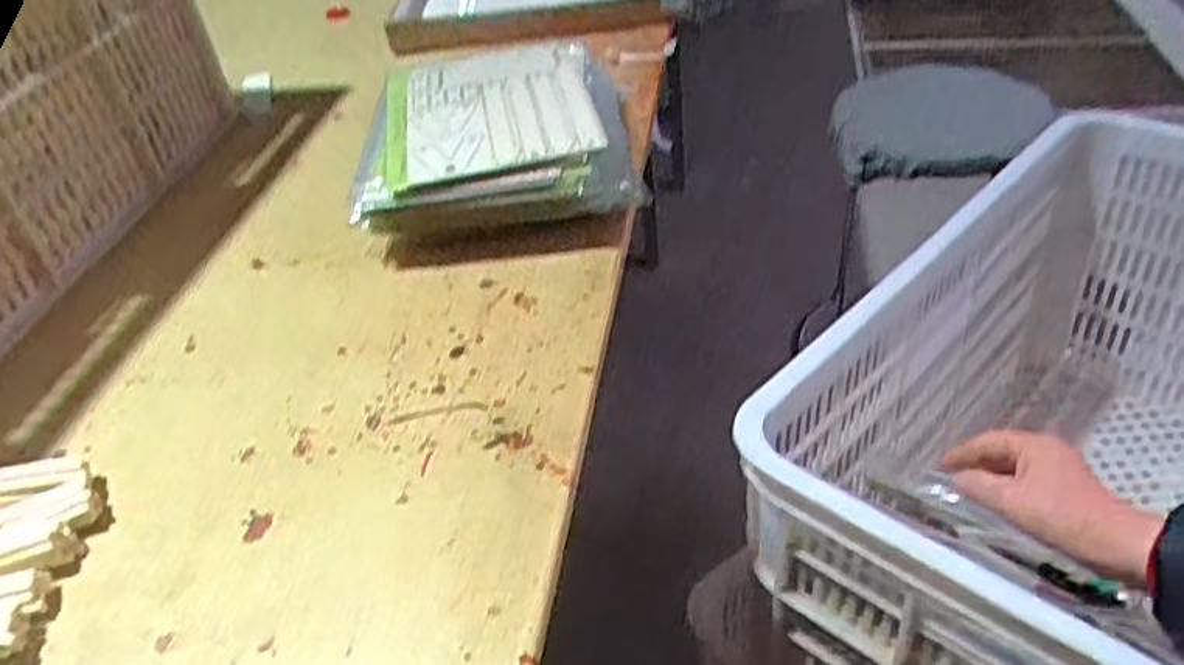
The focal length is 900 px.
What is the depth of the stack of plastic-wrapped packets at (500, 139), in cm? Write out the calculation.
Edge pixels: (349, 221), (645, 183)
Physical span ≈ 22.1 cm
Apparent span = √((645 - 349)² + (221 - 183)²) = 298 px
Depth = focal length × physical span / apparent span = 900 × 22.1 / 298 = 66.7 cm
